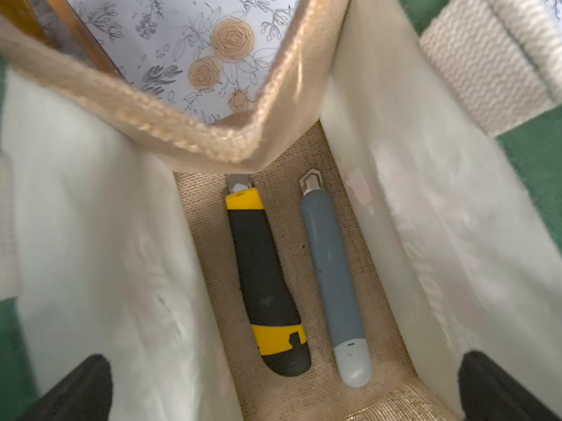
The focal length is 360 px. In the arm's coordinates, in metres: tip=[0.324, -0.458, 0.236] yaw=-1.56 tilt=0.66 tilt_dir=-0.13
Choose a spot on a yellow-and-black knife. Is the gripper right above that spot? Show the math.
Yellow-and-black knife: at (267, 284)
Spot straight below the gripper: (254, 281)
Gap right in the image: about 0.011 m
Gap up in the image: about -0.002 m
Image right, in the arm's axes = (cos(yaw), sin(yaw)) = (cos(-1.56), sin(-1.56)) = (0.011, -1.000)
Image up, in the arm's axes = (-sin(yaw), cos(yaw)) = (1.000, 0.011)
Move = gap right * image right + gap up * image up = 0.011 * (0.011, -1.000) + (-0.002) * (1.000, 0.011) = (-0.002, -0.011) m
Goal = tip + move = (0.324, -0.458) + (-0.002, -0.011) = (0.322, -0.469) m
Length of the move = sqrt((-0.002)^2 + (-0.011)^2) = 0.011 m
Lined up (within 0.02 m)? 0.011 < 0.02, so yes
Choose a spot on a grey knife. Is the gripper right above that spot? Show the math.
Grey knife: at (333, 284)
Spot straight below the gripper: (254, 281)
Gap right in the image: about 0.067 m
Gap up in the image: about -0.004 m
Image right, in the arm's axes = (cos(yaw), sin(yaw)) = (cos(-1.56), sin(-1.56)) = (0.011, -1.000)
Image up, in the arm's axes = (-sin(yaw), cos(yaw)) = (1.000, 0.011)
Move = gap right * image right + gap up * image up = 0.067 * (0.011, -1.000) + (-0.004) * (1.000, 0.011) = (-0.003, -0.067) m
Goal = tip + move = (0.324, -0.458) + (-0.003, -0.067) = (0.321, -0.525) m
Length of the move = sqrt((-0.003)^2 + (-0.067)^2) = 0.067 m
Lined up (within 0.02 m)? 0.067 >= 0.02, so no
